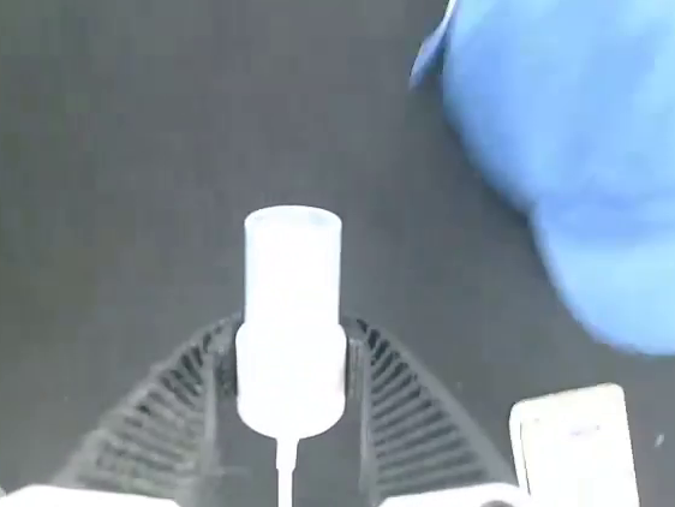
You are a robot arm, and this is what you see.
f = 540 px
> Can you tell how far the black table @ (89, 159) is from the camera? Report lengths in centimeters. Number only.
24.7
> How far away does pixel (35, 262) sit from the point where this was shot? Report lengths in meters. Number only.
0.237
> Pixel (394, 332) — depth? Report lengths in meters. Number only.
0.283
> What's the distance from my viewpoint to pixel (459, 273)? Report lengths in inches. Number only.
11.6
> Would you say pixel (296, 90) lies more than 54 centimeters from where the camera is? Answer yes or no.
no
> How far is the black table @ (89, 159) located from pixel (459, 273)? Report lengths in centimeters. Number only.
19.3
